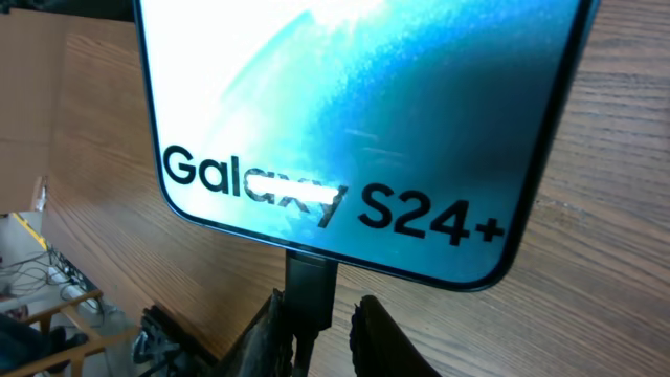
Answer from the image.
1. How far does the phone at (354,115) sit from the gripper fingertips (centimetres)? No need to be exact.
It's 6 cm.
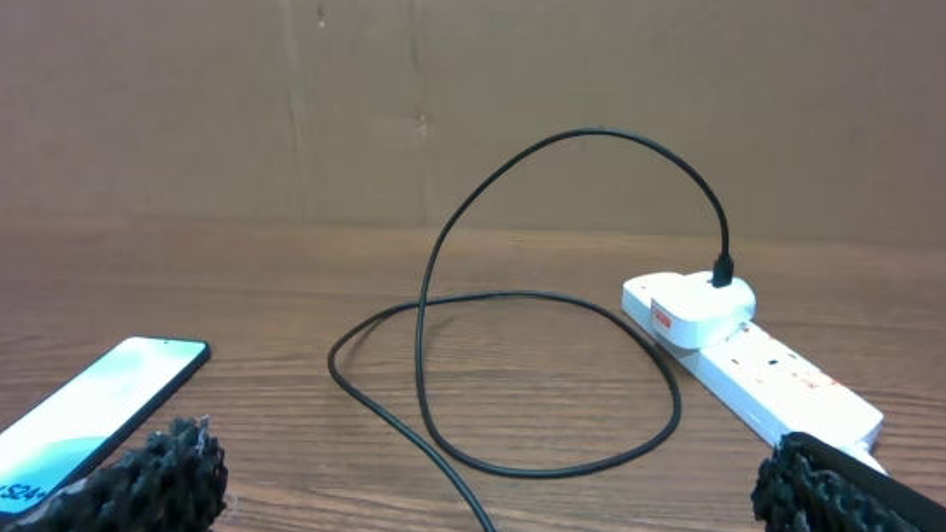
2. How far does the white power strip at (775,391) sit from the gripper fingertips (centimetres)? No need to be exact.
It's 30 cm.
